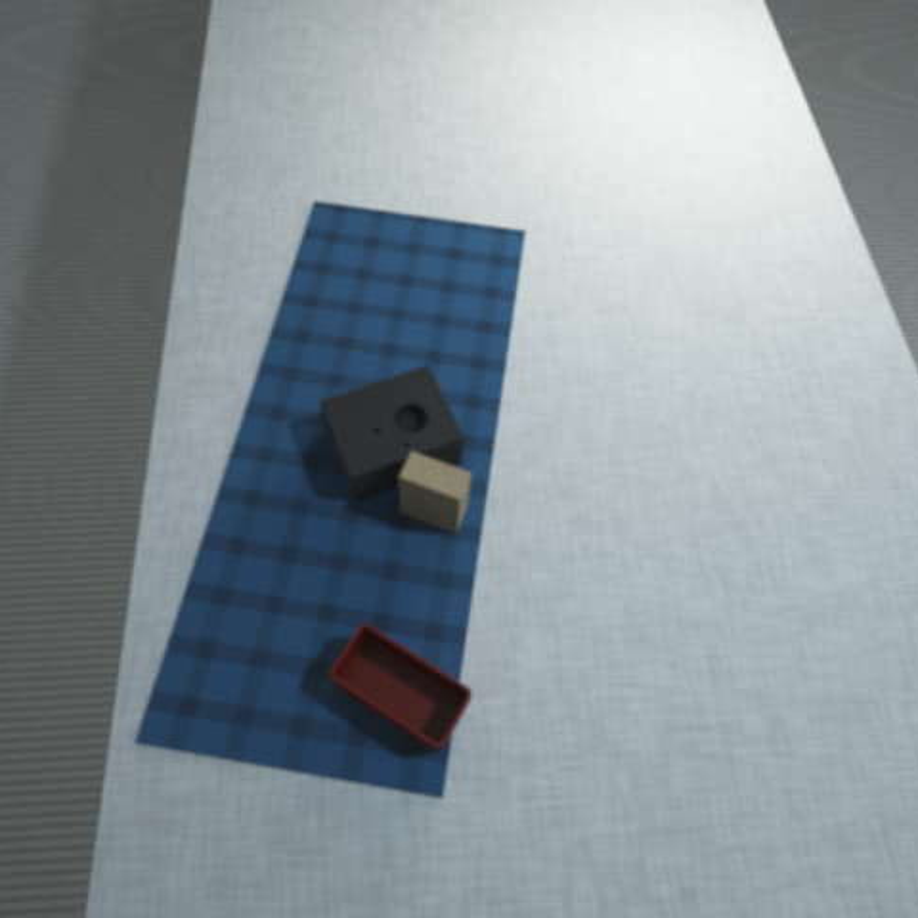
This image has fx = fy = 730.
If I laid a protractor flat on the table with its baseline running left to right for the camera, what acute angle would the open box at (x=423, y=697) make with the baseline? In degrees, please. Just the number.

31

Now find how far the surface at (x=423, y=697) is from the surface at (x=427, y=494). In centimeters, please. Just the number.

15

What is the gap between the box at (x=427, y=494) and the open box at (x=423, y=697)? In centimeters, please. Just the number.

10

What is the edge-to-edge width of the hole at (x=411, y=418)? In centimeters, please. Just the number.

3

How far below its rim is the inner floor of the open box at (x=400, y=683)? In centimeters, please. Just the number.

3

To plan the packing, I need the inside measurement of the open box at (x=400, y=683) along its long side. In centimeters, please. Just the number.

9

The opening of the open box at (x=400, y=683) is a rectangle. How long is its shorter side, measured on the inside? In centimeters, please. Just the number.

4

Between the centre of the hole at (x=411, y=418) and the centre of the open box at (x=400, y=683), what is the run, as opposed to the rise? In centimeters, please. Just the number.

20

